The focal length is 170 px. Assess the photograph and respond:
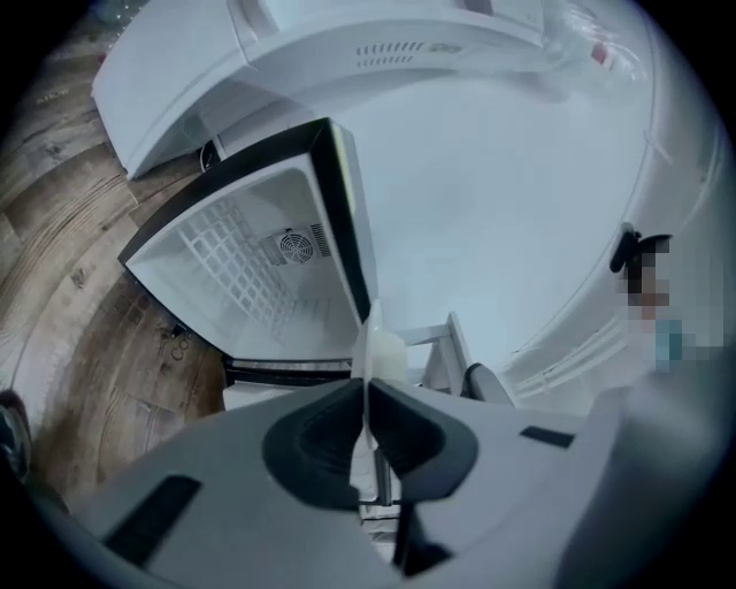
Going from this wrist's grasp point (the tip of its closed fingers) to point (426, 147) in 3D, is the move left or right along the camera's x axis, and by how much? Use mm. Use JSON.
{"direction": "right", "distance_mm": 156}

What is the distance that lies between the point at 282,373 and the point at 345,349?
17.9 centimetres

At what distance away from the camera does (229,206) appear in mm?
277

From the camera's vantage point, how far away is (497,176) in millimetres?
440

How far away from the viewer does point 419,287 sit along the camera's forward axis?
858mm

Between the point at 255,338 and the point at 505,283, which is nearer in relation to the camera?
the point at 255,338

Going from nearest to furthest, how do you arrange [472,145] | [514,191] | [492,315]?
[472,145] < [514,191] < [492,315]

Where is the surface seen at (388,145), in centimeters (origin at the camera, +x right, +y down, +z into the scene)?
(5.4, -41.9, 39.9)

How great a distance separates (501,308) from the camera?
1.058 m

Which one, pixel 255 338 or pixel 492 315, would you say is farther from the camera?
pixel 492 315

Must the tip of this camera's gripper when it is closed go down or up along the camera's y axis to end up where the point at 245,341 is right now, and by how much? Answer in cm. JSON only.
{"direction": "down", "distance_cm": 8.9}

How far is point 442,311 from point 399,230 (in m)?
0.646

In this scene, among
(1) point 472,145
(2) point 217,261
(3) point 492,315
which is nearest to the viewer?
(2) point 217,261

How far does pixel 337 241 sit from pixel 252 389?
44.4cm

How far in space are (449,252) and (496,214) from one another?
0.245m

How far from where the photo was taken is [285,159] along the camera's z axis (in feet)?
0.351

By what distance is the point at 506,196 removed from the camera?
0.488 metres

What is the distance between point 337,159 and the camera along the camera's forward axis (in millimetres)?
115

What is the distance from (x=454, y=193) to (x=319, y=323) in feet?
1.961

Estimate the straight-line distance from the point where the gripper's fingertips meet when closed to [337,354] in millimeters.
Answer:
305

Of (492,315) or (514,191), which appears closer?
(514,191)

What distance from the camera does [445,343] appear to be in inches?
22.96

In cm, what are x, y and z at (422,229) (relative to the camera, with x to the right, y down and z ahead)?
(20.1, -24.3, 61.2)

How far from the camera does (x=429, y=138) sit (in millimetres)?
378

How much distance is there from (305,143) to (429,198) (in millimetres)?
532

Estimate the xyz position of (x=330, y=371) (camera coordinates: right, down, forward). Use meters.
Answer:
(-0.090, 0.180, 0.383)

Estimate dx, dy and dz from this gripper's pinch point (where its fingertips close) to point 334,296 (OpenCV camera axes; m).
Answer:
(-0.111, -0.048, 0.394)
